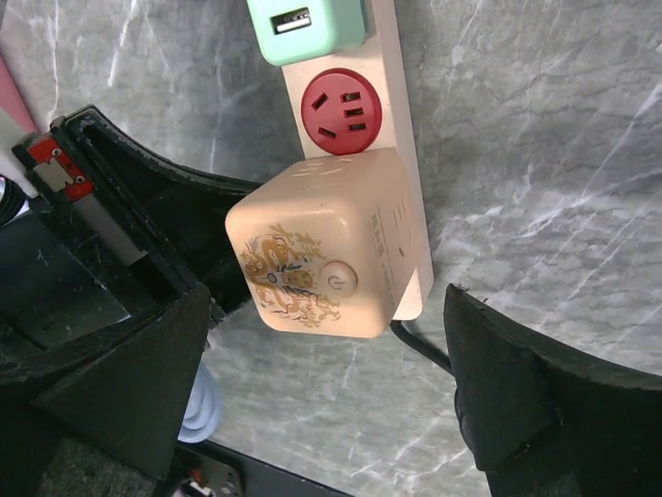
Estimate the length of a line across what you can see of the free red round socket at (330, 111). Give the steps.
True size ~ 3.6 cm
Edge pixels: (301, 111), (381, 111)
Apparent size = 381 - 301 = 80 px
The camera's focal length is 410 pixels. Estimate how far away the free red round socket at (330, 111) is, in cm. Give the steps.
Depth = focal length * true size / apparent size = 410 * 3.6 / 80 = 18.4 cm
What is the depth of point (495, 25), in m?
0.163
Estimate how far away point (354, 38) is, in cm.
13.0
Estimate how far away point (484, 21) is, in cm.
16.4
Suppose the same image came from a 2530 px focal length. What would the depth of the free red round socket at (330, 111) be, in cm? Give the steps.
Depth = focal length * true size / apparent size = 2530 * 3.6 / 80 = 113.8 cm
